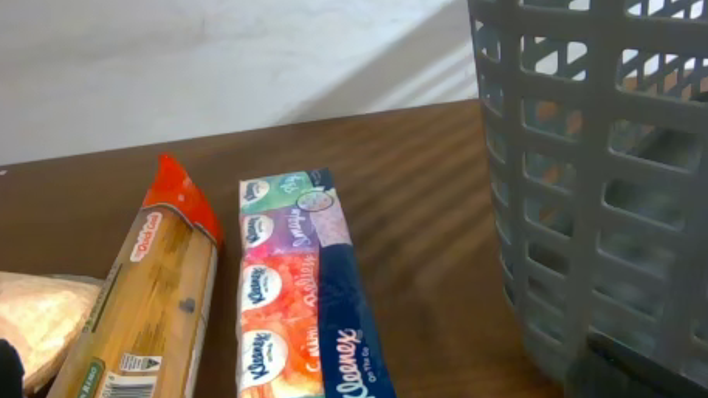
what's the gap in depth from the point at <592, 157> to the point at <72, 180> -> My estimate is 39.3 centimeters.
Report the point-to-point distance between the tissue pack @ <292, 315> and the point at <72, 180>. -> 43.0 centimeters or so.
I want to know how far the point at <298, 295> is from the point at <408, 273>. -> My estimate is 11.2 centimeters.
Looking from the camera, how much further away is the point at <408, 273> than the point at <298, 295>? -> Estimated 8.7 centimeters.
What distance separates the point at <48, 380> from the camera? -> Roughly 30.5 centimeters.
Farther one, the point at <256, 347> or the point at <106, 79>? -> The point at <106, 79> is the more distant one.
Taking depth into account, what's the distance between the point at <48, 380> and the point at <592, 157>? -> Just about 32.9 centimeters.
